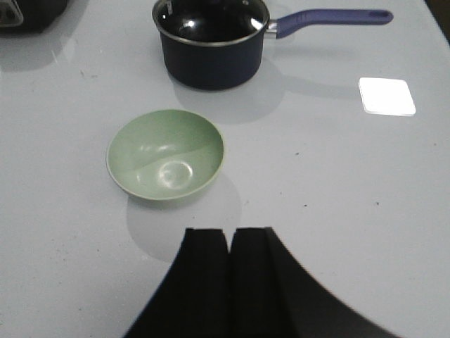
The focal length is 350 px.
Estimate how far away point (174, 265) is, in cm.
9.3
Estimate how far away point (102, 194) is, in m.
0.43
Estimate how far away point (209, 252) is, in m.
0.10
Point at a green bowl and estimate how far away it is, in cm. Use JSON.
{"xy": [164, 156], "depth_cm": 46.5}
